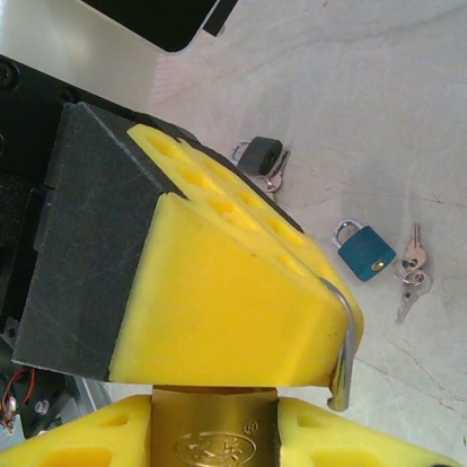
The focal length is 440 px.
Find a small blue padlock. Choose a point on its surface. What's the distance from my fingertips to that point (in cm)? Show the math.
Where the fingertips would meet: at (211, 421), depth ≈ 9.3 cm
Small blue padlock: at (367, 252), depth ≈ 25.2 cm
Ahead = object depth - fingertip depth = 25.2 - 9.3 = 15.9 cm
Right of the fingertips ≈ 9.1 cm
Down from the fingertips ≈ -3.6 cm
Total distance = √(ahead² + right² + down²) = √(15.9² + 9.1² + (-3.6)²) = 18.7 cm
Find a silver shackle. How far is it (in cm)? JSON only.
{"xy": [344, 343], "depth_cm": 7.6}
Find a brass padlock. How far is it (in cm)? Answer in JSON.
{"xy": [210, 449], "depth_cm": 8.2}
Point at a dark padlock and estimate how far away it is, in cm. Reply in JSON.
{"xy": [257, 156], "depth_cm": 35.3}
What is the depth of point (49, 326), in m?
0.090
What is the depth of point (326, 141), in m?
0.328
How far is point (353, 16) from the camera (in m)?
0.372
